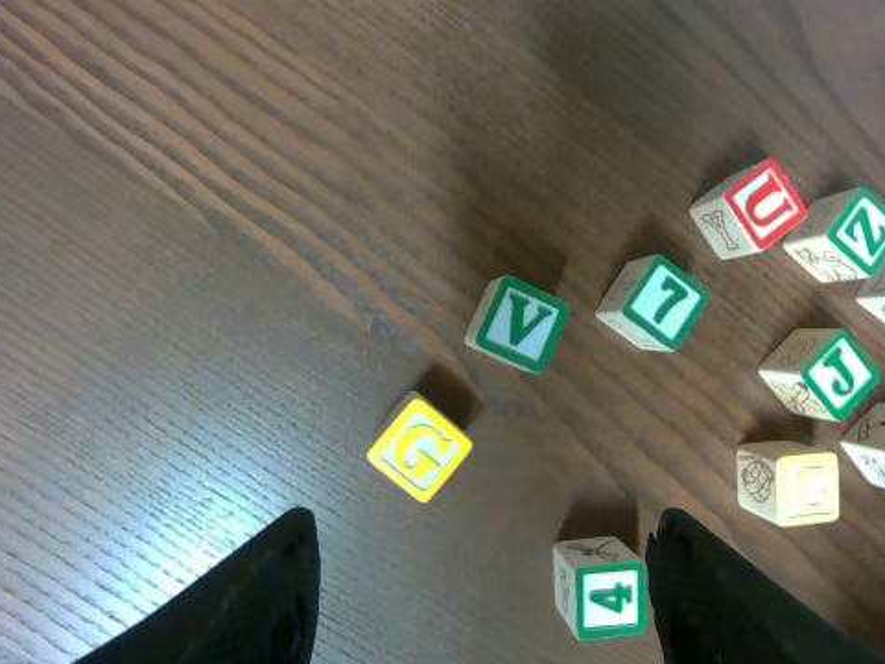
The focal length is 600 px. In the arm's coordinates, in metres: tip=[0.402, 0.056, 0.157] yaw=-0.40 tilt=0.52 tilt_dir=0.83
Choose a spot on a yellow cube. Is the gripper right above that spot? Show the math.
Yellow cube: at (421, 450)
Spot straight below the gripper: (409, 430)
Error right in the image ≈ 0.004 m
Error up in the image ≈ -0.008 m
Image right, in the arm's axes = (cos(yaw), sin(yaw)) = (cos(-0.40), sin(-0.40)) = (0.921, -0.389)
Image up, in the arm's axes = (-sin(yaw), cos(yaw)) = (0.389, 0.921)
Move = error right × image right + error up × image up = 0.004 × (0.921, -0.389) + (-0.008) × (0.389, 0.921) = (0.001, -0.009) m
Goal = tip + move = (0.402, 0.056) + (0.001, -0.009) = (0.403, 0.047) m
Distance to move = √(0.001² + (-0.009)²) = 0.009 m
Lined up (within 0.02 m)? 0.009 < 0.02, so yes
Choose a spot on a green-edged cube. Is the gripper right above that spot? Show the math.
Green-edged cube: at (653, 303)
Spot straight below the gripper: (409, 430)
Error right in the image ≈ 0.098 m
Error up in the image ≈ 0.051 m
Image right, in the arm's axes = (cos(yaw), sin(yaw)) = (cos(-0.40), sin(-0.40)) = (0.921, -0.389)
Image up, in the arm's axes = (-sin(yaw), cos(yaw)) = (0.389, 0.921)
Move = error right × image right + error up × image up = 0.098 × (0.921, -0.389) + 0.051 × (0.389, 0.921) = (0.110, 0.009) m
Goal = tip + move = (0.402, 0.056) + (0.110, 0.009) = (0.512, 0.065) m
Distance to move = √(0.110² + 0.009²) = 0.110 m
Lined up (within 0.02 m)? 0.110 ≥ 0.02, so no
